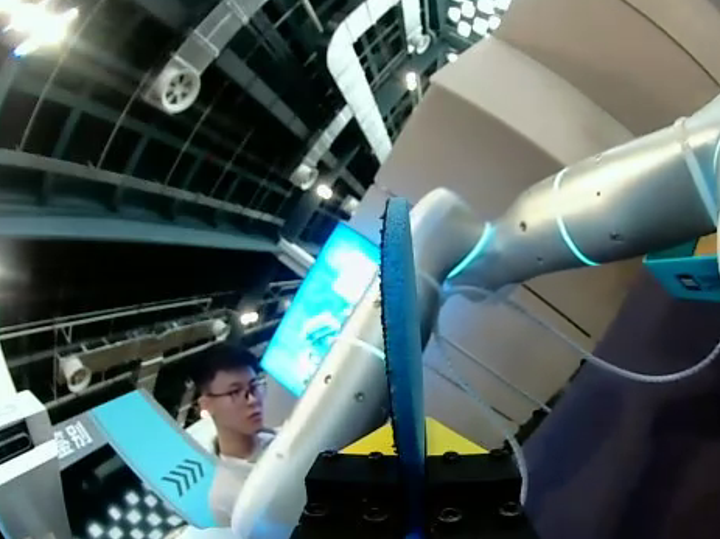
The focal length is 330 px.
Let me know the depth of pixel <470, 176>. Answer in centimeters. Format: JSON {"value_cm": 167}
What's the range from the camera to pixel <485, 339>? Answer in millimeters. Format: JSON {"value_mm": 1868}
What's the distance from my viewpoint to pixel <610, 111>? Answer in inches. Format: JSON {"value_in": 59}
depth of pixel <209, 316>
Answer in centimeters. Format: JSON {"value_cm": 852}
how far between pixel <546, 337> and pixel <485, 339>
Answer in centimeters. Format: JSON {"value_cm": 39}
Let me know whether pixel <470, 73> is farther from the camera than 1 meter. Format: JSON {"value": true}
